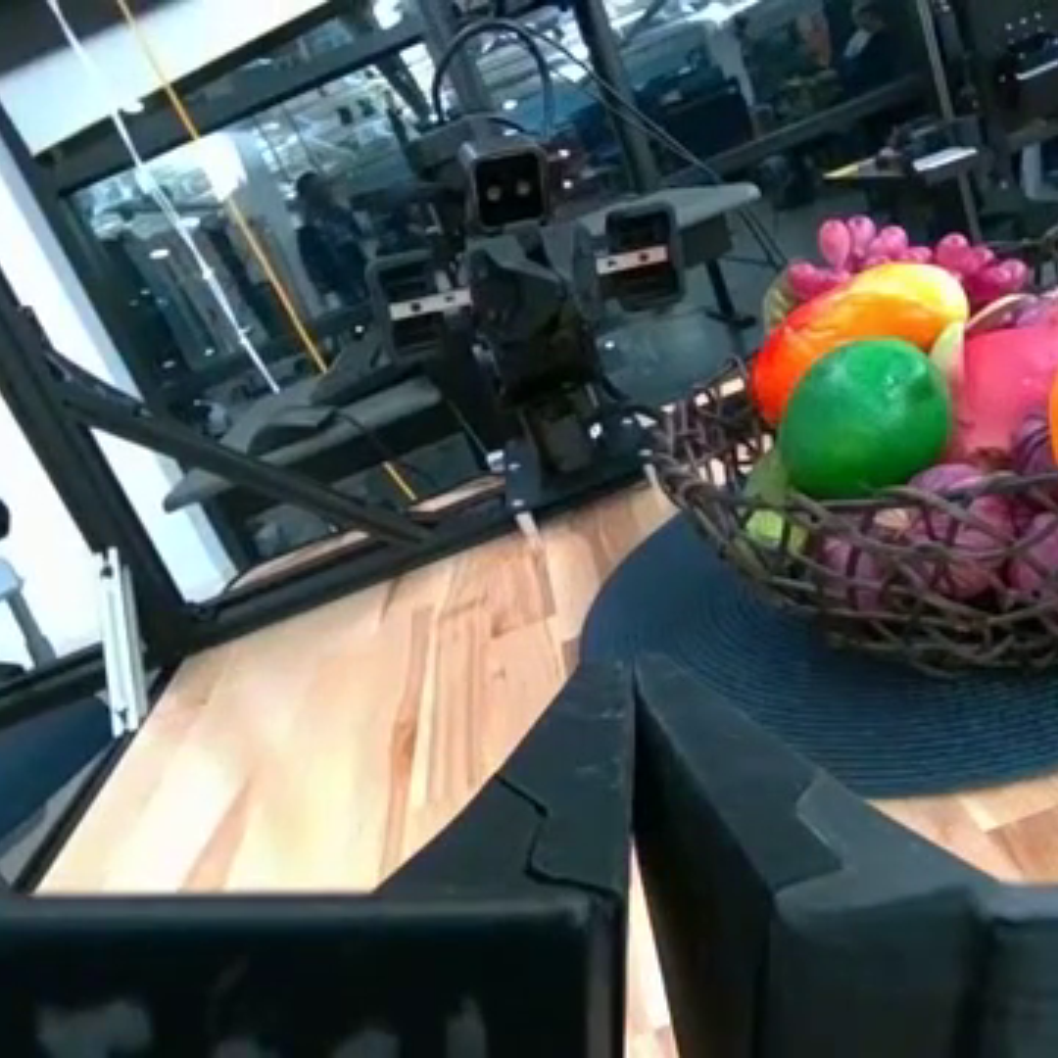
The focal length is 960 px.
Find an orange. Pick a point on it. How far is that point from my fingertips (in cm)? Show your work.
Where the fingertips would meet: pixel (641, 689), depth ≈ 10.9 cm
Orange: pixel (903, 298), depth ≈ 42.2 cm
Forward = object depth - fingertip depth = 42.2 - 10.9 = 31.3 cm
Right of the fingertips ≈ 14.7 cm
Down from the fingertips ≈ -12.0 cm
Total distance = sqrt(forward^2 + right^2 + down^2) = sqrt(31.3^2 + 14.7^2 + (-12.0)^2) = 36.6 cm
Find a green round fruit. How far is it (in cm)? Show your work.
Position in the image: (865, 430)
Opposite edges: (780, 440), (947, 393)
Apparent size = sqrt((947 - 780)^2 + (440 - 393)^2) = 173 px
Physical size ≈ 6.6 cm
Depth = focal length * physical size / apparent size = 960 * 6.6 / 173 = 36.6 cm
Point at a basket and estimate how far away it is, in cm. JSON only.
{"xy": [983, 574], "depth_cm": 34.3}
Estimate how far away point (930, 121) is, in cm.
245.7
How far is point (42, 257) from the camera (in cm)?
338.0
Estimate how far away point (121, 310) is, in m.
3.639
